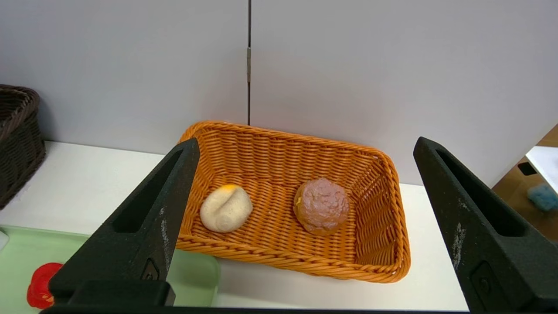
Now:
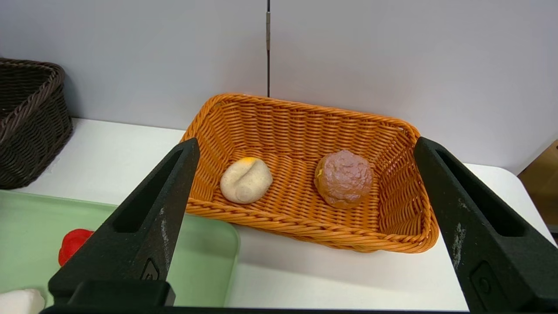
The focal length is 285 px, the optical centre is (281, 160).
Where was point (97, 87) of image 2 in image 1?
[73, 112]
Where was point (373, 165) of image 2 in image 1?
[350, 191]
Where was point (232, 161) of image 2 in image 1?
[212, 187]
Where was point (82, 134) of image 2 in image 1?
[55, 158]
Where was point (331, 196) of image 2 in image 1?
[310, 224]
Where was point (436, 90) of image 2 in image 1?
[407, 121]
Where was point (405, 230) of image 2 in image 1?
[379, 258]
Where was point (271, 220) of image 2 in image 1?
[251, 252]
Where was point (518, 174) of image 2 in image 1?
hidden
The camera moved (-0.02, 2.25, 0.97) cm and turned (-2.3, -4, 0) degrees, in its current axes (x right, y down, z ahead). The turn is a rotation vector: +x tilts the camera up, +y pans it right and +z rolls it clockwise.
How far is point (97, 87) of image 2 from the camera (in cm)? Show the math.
Same point in image 1: (73, 112)
Lens distortion: small
Without the rotation = (73, 112) rotated by (2.3, 4, 0) degrees = (101, 103)
Shift in y = 103 - 87 = 16 px
Pixels from centre = 103 - 160 = -57 px
Depth = (focal length * move down - pixels from centre * move ahead) / shift = (285 * 2.25 - (-57) * 0.97) / 16 = (641.25 - (-55.29)) / 16 = 696.54 / 16 = 43.5 cm
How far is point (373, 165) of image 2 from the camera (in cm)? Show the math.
Same point in image 1: (350, 191)
Lens distortion: small
Without the rotation = (350, 191) rotated by (2.3, 4, 0) degrees = (371, 180)
Shift in y = 180 - 165 = 15 px
Pixels from centre = 180 - 160 = 20 px
Depth = (focal length * move down - pixels from centre * move ahead) / shift = (285 * 2.25 - 20 * 0.97) / 15 = (641.25 - 19.4) / 15 = 621.85 / 15 = 41.5 cm
